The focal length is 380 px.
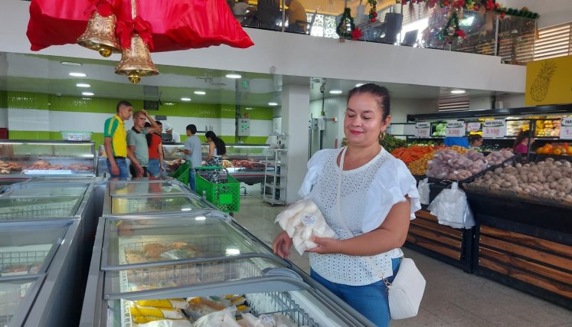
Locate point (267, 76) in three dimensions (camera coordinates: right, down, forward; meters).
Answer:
(-0.35, -1.64, 7.27)

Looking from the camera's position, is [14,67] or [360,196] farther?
[14,67]

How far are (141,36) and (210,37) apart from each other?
26.8 inches

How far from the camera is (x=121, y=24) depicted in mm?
2072

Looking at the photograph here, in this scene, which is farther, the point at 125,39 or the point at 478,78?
the point at 478,78

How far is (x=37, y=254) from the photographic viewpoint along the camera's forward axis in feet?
4.95

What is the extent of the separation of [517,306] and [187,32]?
3532 mm

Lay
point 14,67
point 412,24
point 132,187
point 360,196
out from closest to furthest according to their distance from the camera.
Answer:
point 360,196
point 132,187
point 14,67
point 412,24

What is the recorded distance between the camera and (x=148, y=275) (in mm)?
1349

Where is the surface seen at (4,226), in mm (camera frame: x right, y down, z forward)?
(-1319, 295, 1798)

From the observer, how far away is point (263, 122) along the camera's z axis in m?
14.0

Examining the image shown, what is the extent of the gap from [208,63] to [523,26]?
783cm

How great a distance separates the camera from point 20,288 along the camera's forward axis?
113 cm

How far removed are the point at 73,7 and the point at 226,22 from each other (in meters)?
1.00

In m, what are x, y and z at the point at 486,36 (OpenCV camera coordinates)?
(4.64, -2.94, 8.85)

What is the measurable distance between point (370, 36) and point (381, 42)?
270 millimetres

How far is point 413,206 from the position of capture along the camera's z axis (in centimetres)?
153

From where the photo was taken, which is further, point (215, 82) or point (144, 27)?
point (215, 82)

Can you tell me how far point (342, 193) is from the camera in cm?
153

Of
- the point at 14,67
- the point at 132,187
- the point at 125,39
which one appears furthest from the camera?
the point at 14,67

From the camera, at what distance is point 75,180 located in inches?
157

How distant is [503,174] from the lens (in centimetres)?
416

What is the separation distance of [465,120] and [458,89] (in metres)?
1.99
